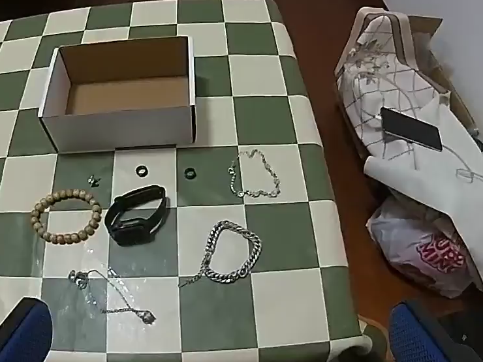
Q: Tell me whether the dark watch needs to go down or up in the image to reach the phone.
[A] up
[B] down
A: A
Q: The dark watch is the goal; which way does the phone move relative to the camera: farther or closer?
[A] closer
[B] farther
A: A
Q: In this photo, would you say the dark watch is down or up from the box at (112, 94)?
[A] down
[B] up
A: A
